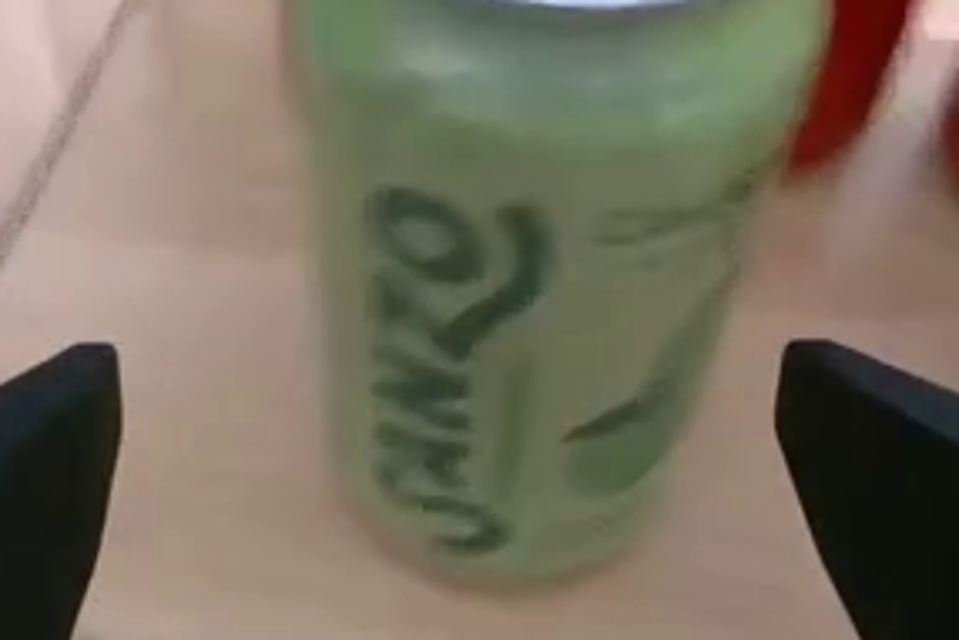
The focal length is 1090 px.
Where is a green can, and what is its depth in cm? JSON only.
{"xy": [565, 1], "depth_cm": 11.2}
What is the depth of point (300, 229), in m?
0.253
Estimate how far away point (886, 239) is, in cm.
24.6
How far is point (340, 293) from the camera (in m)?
0.158
